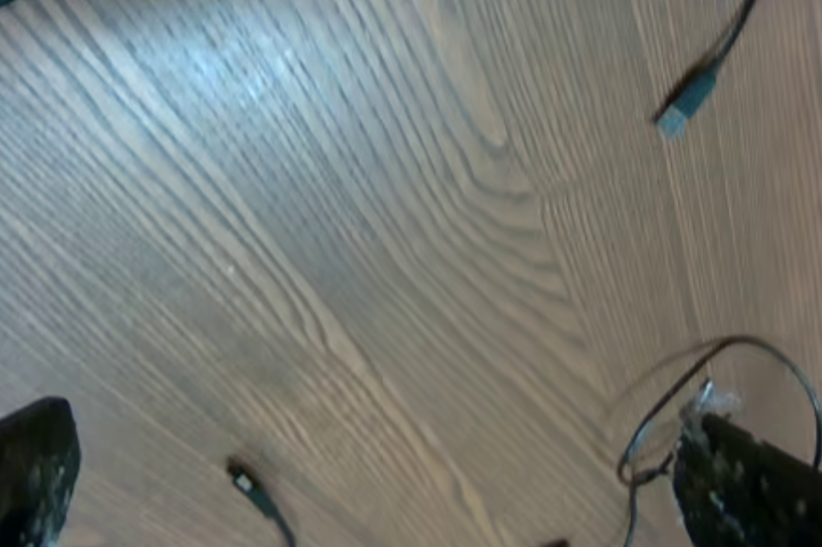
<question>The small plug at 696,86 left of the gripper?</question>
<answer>Nope</answer>
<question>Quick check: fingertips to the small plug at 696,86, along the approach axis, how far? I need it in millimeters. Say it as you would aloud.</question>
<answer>Two hundred sixty-nine millimetres</answer>
